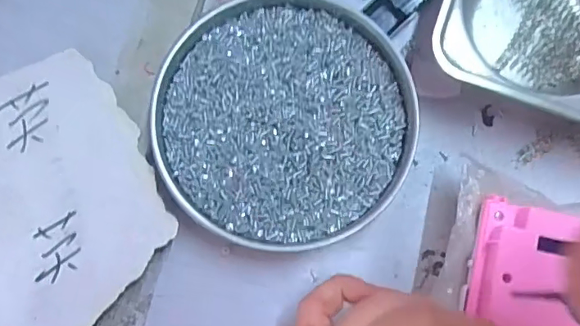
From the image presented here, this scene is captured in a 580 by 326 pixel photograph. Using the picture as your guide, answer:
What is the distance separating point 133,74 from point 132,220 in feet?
0.270

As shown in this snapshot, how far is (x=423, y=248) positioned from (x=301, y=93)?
0.109m

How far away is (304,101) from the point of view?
29.1 cm

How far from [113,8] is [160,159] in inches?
3.72

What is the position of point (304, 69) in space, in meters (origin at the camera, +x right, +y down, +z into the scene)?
(0.008, -0.052, 0.293)

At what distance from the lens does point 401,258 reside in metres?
0.285

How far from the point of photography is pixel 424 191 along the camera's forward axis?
29.2 cm

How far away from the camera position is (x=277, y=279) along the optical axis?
11.27 inches

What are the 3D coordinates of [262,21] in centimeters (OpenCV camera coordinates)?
(-1.5, -7.8, 29.1)

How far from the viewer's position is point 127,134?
0.935ft

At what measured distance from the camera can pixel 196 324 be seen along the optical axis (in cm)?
28.1

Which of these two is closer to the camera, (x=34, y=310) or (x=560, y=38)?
(x=34, y=310)

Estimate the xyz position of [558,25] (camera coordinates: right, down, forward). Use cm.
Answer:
(15.6, -8.0, 30.0)

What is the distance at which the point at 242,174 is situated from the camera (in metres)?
0.281

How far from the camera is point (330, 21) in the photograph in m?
0.291

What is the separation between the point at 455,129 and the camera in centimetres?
29.7

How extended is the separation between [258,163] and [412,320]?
12.3 cm

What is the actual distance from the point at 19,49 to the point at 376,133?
0.204 metres

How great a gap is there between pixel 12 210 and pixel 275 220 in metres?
0.138
